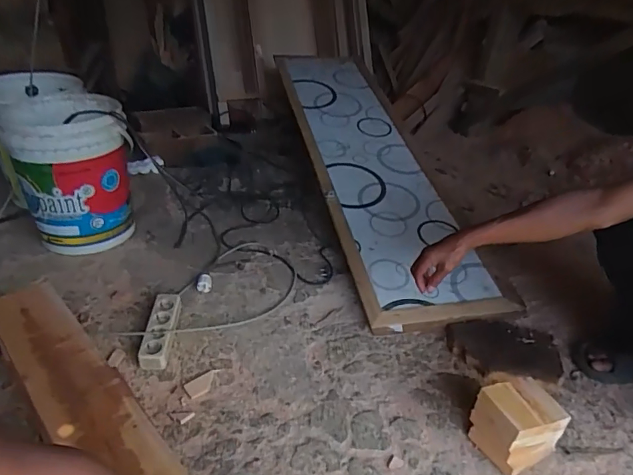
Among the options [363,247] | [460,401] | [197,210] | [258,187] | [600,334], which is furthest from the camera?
[258,187]

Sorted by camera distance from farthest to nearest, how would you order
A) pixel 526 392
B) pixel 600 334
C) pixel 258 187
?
pixel 258 187
pixel 600 334
pixel 526 392

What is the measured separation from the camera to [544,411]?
81.9cm

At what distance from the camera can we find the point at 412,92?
2.33m

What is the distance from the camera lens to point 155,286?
3.817ft

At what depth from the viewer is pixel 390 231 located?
53.86 inches

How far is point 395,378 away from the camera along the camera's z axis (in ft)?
3.28

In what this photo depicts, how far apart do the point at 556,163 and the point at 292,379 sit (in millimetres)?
1615

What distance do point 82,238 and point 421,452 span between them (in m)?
0.98

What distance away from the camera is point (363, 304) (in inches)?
45.81

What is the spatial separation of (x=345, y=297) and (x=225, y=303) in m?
0.31

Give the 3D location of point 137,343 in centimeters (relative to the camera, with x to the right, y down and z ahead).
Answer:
(-40.5, 24.0, 101.9)

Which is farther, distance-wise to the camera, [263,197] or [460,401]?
[263,197]

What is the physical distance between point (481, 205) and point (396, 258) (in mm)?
661

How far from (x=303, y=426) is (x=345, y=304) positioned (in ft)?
1.29

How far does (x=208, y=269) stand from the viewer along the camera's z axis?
1247 millimetres

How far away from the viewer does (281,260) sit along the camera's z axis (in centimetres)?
130.9

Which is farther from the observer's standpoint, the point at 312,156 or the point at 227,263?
the point at 312,156

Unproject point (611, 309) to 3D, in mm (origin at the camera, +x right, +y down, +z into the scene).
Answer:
(651, 160, 1077)

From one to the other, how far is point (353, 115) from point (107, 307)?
112.9cm

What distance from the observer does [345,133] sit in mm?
1697

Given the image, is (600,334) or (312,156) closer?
(600,334)

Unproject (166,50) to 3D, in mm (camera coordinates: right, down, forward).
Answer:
(-686, -850, 2134)
